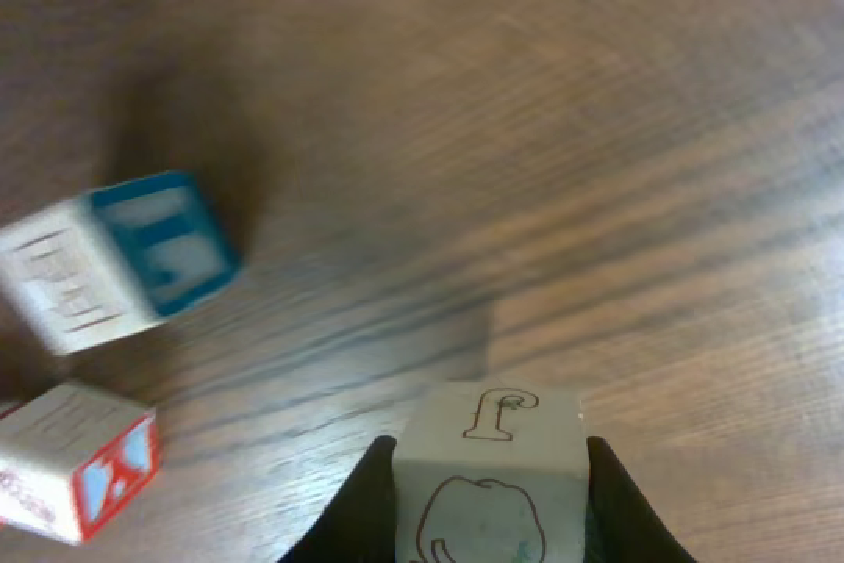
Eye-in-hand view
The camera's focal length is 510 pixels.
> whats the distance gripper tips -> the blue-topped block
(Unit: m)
0.094
